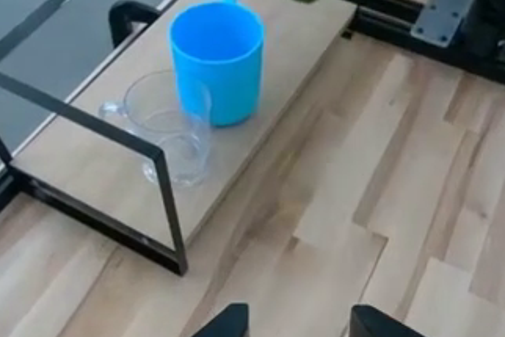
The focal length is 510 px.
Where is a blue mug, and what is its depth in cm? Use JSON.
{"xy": [217, 28], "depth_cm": 54.2}
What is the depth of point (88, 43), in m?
2.008
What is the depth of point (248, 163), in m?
0.587
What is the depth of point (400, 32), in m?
0.683
